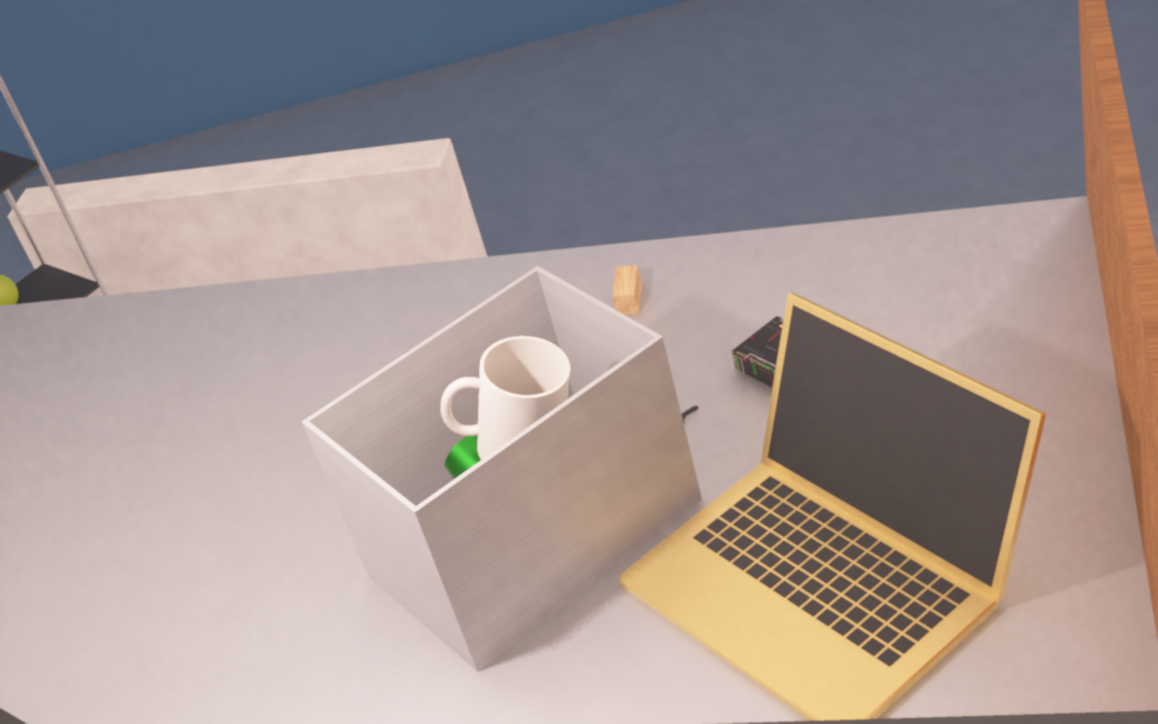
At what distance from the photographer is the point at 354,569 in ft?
5.885

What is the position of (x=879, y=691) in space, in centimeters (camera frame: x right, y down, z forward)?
(26.7, 29.3, 150.3)

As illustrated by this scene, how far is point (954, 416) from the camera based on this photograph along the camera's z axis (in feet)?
5.093

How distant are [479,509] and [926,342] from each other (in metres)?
0.592

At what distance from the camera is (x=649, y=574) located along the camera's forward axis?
1676 millimetres

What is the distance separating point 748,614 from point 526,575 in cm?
21.6

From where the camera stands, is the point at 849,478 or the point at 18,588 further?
the point at 18,588

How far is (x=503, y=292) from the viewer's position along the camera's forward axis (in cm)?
174.0

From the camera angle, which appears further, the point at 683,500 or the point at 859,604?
the point at 683,500

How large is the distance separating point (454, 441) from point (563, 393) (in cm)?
22.0

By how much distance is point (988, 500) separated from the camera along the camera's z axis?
154.0cm

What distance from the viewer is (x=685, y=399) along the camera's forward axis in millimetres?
1888

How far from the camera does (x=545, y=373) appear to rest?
1656 mm

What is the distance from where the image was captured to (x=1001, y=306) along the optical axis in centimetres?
189.2

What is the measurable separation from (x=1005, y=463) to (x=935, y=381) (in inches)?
3.98

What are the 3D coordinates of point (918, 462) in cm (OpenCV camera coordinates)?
(32.1, 9.5, 159.6)

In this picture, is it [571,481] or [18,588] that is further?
[18,588]

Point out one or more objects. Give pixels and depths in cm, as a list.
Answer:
- mug [515,376]: 166.6 cm
- laptop [853,523]: 166.8 cm
